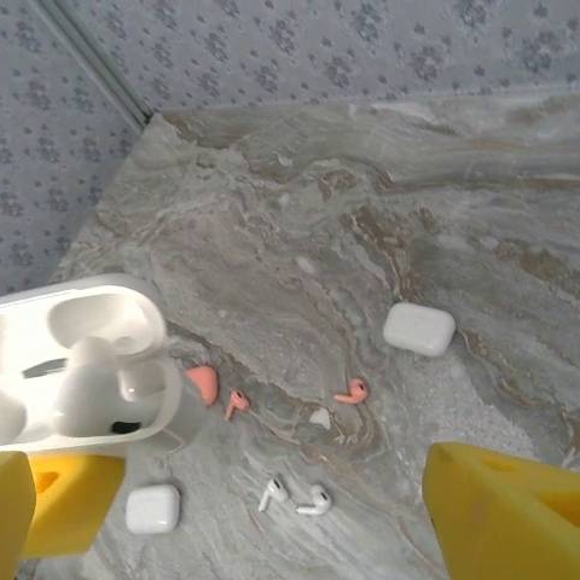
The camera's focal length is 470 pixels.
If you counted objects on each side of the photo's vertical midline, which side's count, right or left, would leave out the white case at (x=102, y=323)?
Right.
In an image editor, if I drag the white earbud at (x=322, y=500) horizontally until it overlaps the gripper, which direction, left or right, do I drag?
Left.
